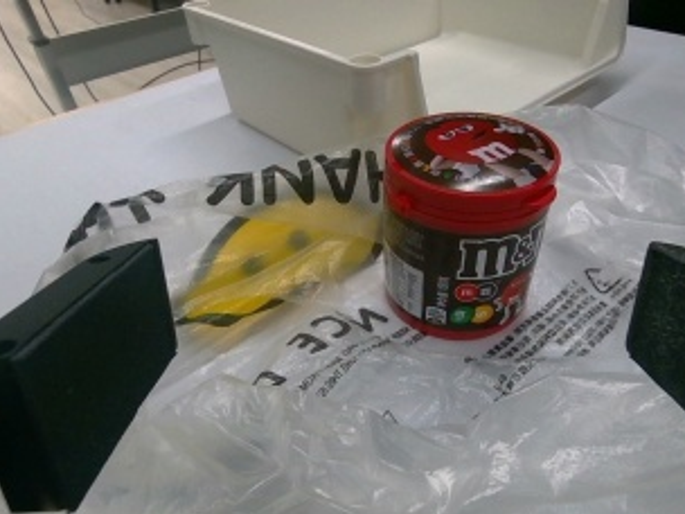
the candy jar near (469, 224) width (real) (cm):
5.9
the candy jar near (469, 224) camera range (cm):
16.8
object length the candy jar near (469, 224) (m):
0.092
